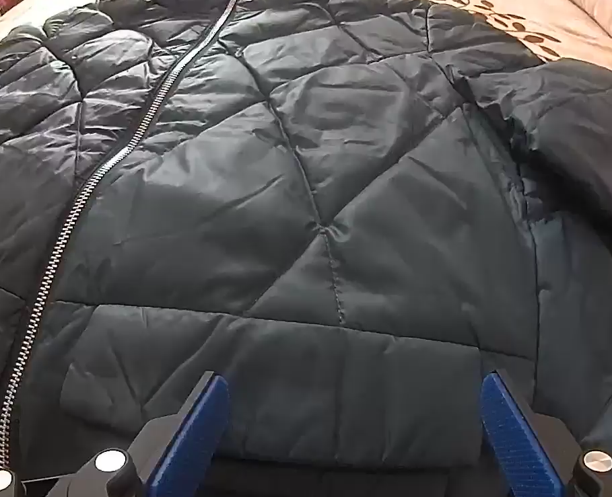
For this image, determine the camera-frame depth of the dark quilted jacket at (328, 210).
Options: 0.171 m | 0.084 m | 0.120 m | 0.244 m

0.171 m

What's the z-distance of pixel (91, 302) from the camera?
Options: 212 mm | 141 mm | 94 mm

141 mm

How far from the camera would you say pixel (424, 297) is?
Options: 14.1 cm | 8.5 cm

14.1 cm

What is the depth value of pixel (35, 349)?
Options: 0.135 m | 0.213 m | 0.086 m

0.135 m

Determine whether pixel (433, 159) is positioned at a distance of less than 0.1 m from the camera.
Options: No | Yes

No

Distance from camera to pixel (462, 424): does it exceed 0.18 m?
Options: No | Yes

No

